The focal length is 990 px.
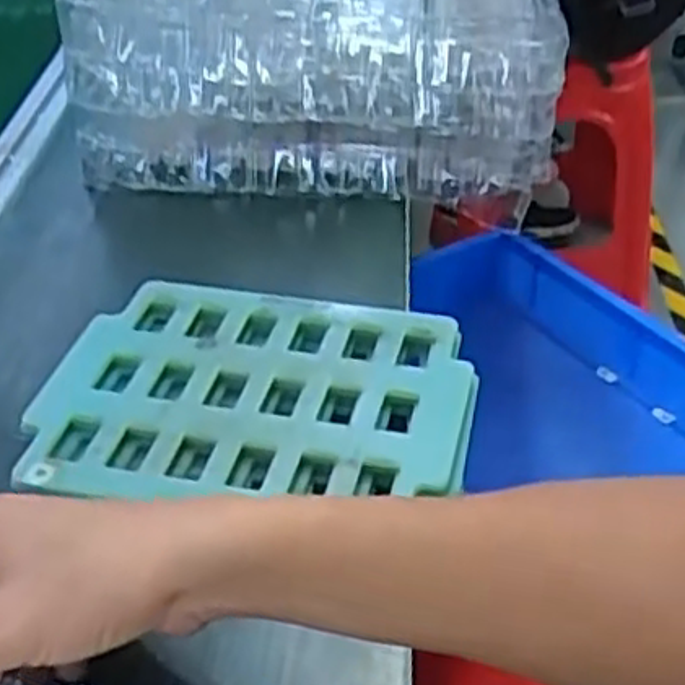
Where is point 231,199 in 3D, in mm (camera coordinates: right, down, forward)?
(-83, -108, 758)

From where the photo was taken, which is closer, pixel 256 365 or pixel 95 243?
pixel 256 365

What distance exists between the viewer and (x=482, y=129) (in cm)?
70.7

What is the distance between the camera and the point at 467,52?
0.692 metres

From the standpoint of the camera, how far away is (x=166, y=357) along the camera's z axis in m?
0.566

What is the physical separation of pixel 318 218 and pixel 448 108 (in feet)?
0.423

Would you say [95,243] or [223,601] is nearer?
[223,601]

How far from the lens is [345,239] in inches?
29.96

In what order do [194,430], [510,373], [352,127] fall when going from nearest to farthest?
[194,430]
[352,127]
[510,373]

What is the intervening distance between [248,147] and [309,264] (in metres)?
0.101

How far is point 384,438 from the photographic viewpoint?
0.506 m

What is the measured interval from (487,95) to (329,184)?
5.17 inches

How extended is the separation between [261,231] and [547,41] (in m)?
0.253

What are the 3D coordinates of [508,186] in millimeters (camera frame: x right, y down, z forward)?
(126, -118, 747)

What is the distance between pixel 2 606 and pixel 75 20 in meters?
0.486

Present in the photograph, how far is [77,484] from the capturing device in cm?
48.7

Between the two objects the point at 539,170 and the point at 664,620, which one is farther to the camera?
the point at 539,170

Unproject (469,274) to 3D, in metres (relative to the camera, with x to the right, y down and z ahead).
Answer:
(0.126, -0.067, 0.974)

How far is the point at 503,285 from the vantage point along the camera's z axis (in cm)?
98.7

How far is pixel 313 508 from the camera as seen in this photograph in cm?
36.2

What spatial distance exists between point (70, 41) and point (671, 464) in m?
0.618

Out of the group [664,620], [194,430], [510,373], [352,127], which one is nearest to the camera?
[664,620]

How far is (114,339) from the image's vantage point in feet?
1.915
